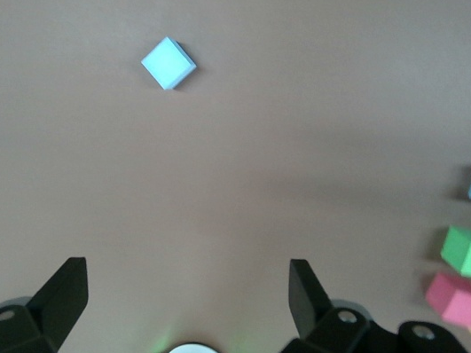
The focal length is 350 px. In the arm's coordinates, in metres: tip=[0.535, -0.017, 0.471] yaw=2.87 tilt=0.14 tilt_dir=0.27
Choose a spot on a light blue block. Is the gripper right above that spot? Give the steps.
Light blue block: at (168, 63)
Going straight down, the gripper lands at: (235, 141)
Gap right in the picture ≈ -0.106 m
Gap up in the picture ≈ 0.137 m
Picture right, in the arm's axes = (cos(yaw), sin(yaw)) = (cos(2.87), sin(2.87)) = (-0.963, 0.268)
Picture up, in the arm's axes = (-sin(yaw), cos(yaw)) = (-0.268, -0.963)
Move = gap right × picture right + gap up × picture up = -0.106 × (-0.963, 0.268) + 0.137 × (-0.268, -0.963) = (0.065, -0.160) m
Goal = tip + move = (0.535, -0.017) + (0.065, -0.160) = (0.600, -0.177) m
Distance to move = √(0.065² + (-0.160)²) = 0.173 m
Lined up (within 0.02 m)? 0.173 ≥ 0.02, so no
